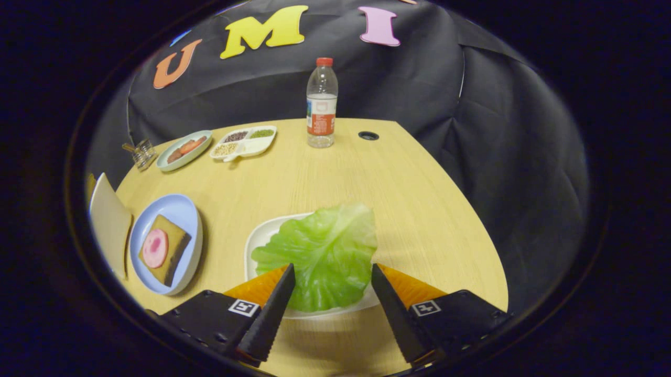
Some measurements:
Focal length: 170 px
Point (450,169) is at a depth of 67.2 cm.
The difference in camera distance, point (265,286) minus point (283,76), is -37.5 cm.
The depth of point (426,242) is 20.1 cm.
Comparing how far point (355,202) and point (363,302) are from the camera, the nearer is point (363,302).
